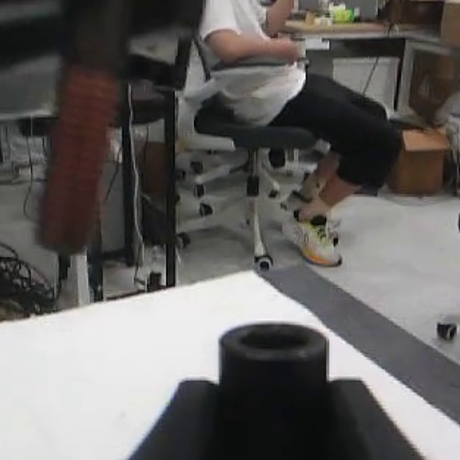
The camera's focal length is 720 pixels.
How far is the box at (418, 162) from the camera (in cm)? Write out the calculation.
Physical span ≈ 31.0 cm
Edges: (413, 195), (424, 130)
Span in pixels = √((424 - 413)² + (195 - 130)²) = 66 px
Distance = focal length · physical span / span in pixels = 720 · 31.0 / 66 = 338.2 cm
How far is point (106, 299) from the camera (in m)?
2.273
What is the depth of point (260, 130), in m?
2.512
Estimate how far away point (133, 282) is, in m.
2.382
